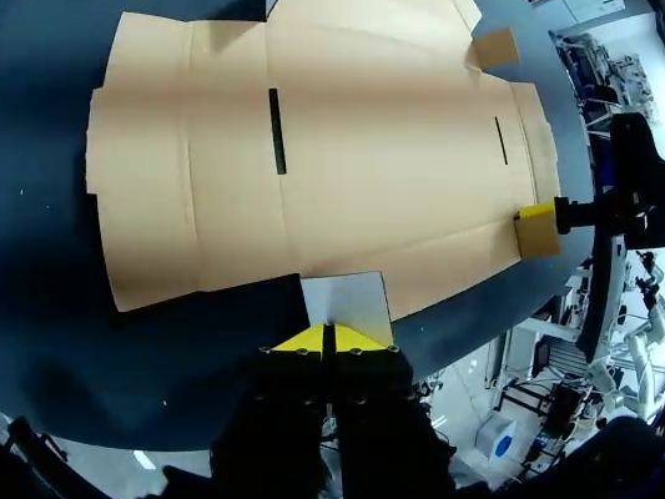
- Estimate the distance from the camera to pixel column 477, row 423.
- Approximately 1558 mm.
- Distance of pixel column 170, row 333 from camera < 160 mm? Reply YES or NO.
- YES.
- Is the camera closer to pixel column 454, row 323 than to pixel column 185, row 72? Reply YES or NO.
- NO.
- So how far away from us is pixel column 211, row 404 in this picture?
- Approximately 109 mm.
- how far between pixel column 477, row 423 and pixel column 170, row 333
- Approximately 2374 mm.
- Judging from the image, how far is pixel column 454, row 323 from pixel column 185, row 72?
- Approximately 223 mm.
- If I'm looking through this camera, how far away is pixel column 369, row 295?
- Approximately 118 mm.
